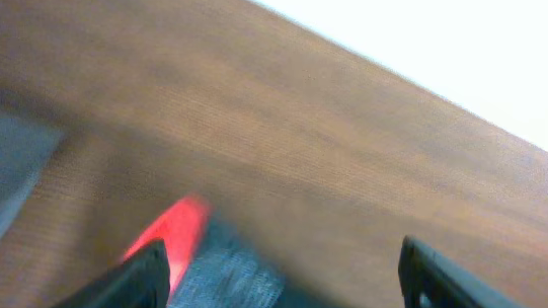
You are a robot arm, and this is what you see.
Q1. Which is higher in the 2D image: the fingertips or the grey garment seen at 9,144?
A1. the grey garment seen at 9,144

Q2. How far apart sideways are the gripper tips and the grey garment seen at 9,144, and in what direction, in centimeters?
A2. left: 12.9 cm

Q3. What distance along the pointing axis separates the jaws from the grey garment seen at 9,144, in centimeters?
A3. 6.5 cm

